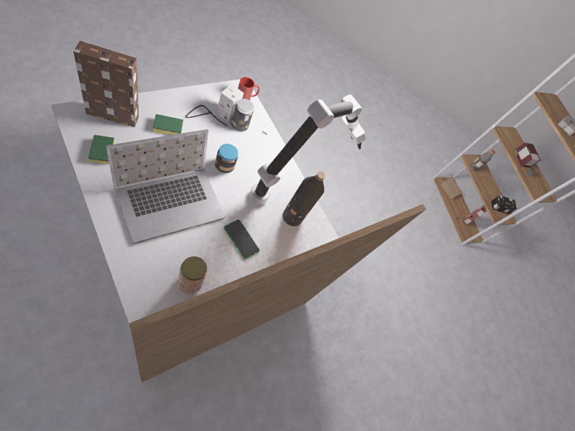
From the bottle at <304, 199> to the laptop at <163, 184> it is 2 feet.
Along the camera's viewing axis, the jar at <192, 274> is 4 feet out.
The sponge at <100, 149> sits 5 feet from the camera.
Going straight from the sponge at <100, 149> to the spot at <249, 110> covers 2 feet.
The spot at <99, 161> appears at a camera distance of 5 feet.
